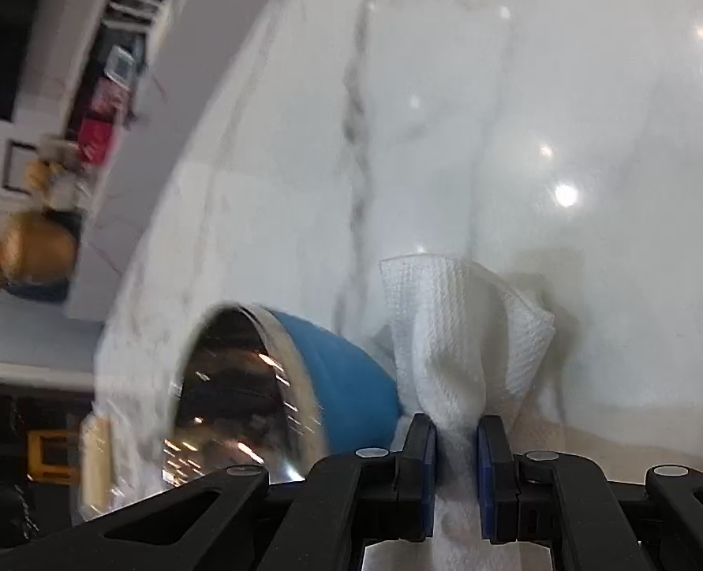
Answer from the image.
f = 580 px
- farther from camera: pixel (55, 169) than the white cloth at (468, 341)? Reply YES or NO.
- YES.
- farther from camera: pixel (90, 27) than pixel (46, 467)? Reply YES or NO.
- NO.
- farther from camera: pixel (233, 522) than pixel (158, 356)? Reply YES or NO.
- NO.
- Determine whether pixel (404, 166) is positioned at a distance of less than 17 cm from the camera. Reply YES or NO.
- NO.
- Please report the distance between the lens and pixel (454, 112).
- It's 24.8 cm away.
